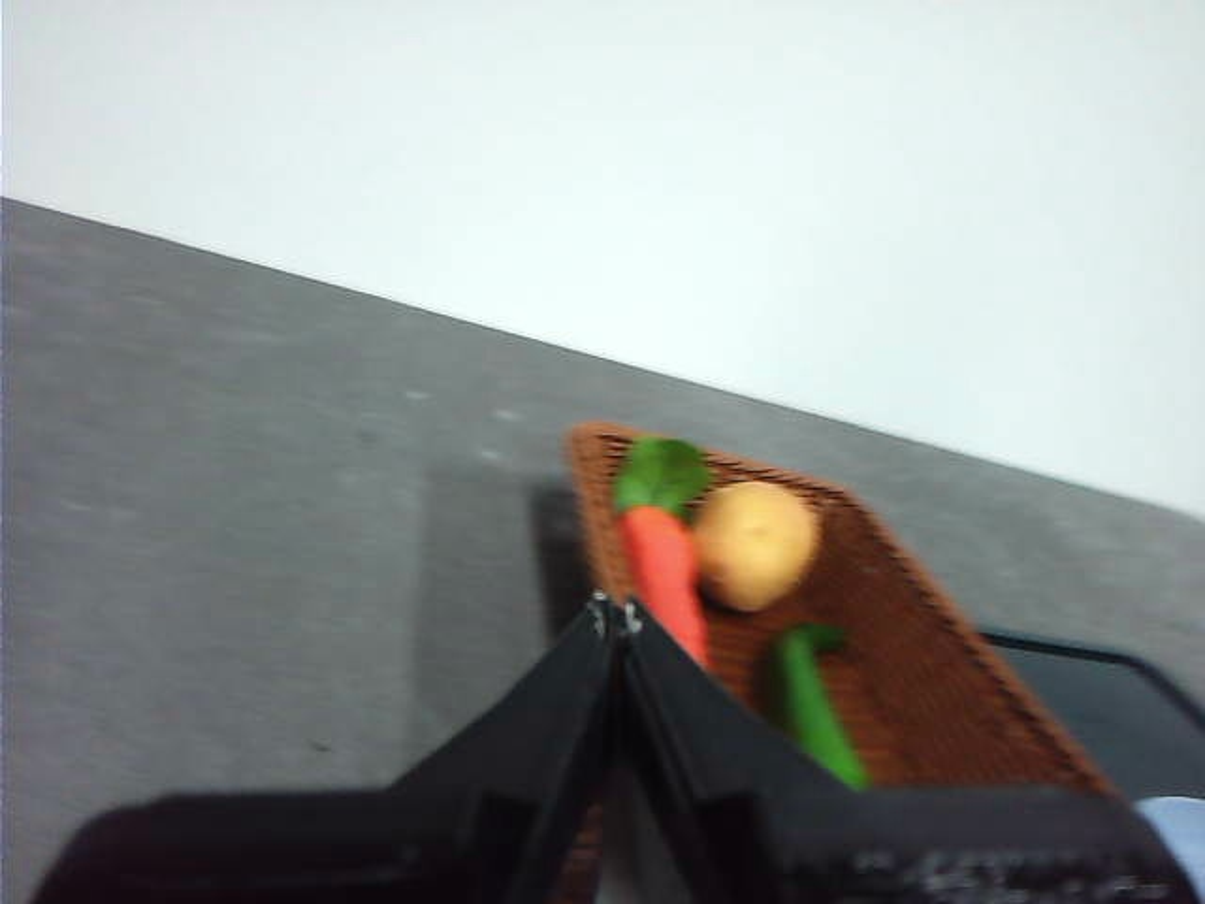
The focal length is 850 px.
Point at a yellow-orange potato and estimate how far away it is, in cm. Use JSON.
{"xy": [754, 543], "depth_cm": 41.7}
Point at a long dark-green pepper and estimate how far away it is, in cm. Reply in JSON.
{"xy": [814, 707], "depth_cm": 34.4}
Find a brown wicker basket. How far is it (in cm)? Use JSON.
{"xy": [942, 663], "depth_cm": 40.1}
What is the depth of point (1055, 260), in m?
0.852
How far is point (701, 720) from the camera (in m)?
0.091
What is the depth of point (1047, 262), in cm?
85.2
